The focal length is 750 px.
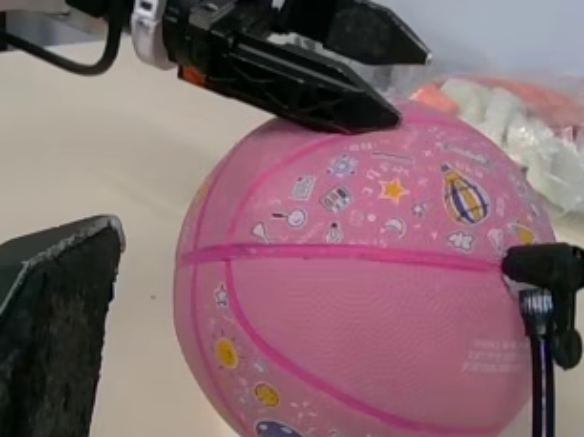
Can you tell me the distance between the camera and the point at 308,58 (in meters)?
0.299

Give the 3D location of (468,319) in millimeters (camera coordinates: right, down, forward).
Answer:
(67, 38, 284)

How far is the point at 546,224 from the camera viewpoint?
0.325 metres

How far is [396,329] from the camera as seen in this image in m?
0.280

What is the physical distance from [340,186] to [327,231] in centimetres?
2.0

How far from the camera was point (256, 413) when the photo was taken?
1.014 feet

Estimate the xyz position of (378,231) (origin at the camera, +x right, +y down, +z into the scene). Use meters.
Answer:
(0.033, 0.005, 0.282)

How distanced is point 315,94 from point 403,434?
14.0cm

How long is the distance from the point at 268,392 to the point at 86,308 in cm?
21.7

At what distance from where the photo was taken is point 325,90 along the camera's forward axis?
0.297 m

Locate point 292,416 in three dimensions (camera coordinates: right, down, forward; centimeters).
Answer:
(0.0, 7.9, 30.0)

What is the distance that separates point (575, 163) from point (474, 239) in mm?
359

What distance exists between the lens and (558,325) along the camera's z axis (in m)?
0.272

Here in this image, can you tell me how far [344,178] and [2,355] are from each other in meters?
0.232

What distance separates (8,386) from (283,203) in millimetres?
229

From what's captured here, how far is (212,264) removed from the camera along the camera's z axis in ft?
1.000

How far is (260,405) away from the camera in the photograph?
306 mm

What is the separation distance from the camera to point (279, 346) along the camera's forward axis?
0.941 ft
